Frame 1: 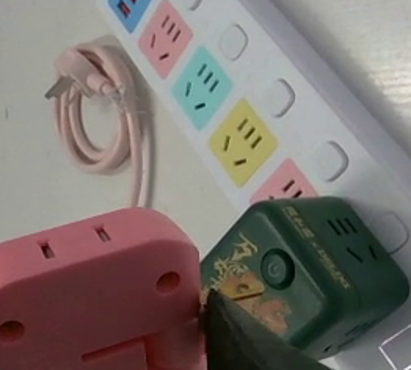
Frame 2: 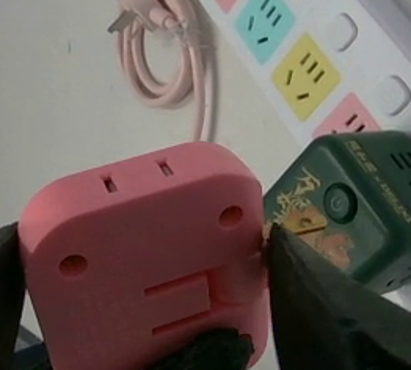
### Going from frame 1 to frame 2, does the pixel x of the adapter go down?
No.

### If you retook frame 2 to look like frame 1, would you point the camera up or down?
Up.

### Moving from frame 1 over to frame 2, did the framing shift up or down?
Down.

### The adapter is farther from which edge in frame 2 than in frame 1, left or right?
Left.

